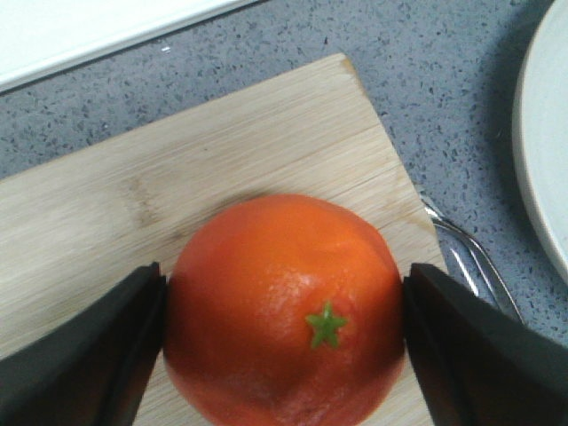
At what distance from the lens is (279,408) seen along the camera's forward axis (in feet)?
0.307

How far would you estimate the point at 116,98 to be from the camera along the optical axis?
0.176m

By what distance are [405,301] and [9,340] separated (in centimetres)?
12.5

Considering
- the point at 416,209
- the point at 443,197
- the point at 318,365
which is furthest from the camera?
the point at 443,197

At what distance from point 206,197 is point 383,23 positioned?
11.8cm

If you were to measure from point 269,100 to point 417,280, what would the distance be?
0.094 m

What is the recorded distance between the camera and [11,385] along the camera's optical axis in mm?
63

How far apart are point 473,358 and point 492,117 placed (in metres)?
0.153

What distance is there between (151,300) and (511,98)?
0.611 ft

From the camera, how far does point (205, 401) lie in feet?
0.332

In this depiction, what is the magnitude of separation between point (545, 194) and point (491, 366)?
14.3 centimetres

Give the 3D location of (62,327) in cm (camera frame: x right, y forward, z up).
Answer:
(-4.1, 8.0, -2.4)

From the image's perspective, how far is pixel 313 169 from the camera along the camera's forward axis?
0.167 metres

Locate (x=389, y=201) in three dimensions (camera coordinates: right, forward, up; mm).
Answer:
(41, 170, -3)

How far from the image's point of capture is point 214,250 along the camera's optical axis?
10.6 cm

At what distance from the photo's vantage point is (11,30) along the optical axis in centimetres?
17.1

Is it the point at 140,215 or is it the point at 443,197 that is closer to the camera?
the point at 140,215

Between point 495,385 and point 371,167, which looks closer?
point 495,385

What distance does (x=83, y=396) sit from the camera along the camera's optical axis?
7.3 cm

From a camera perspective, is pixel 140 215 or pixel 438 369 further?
pixel 140 215

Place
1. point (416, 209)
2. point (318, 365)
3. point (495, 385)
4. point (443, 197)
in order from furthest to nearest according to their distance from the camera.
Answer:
1. point (443, 197)
2. point (416, 209)
3. point (318, 365)
4. point (495, 385)

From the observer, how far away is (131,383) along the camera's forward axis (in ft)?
0.300

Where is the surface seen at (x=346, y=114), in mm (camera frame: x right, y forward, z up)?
(25, 174, 32)
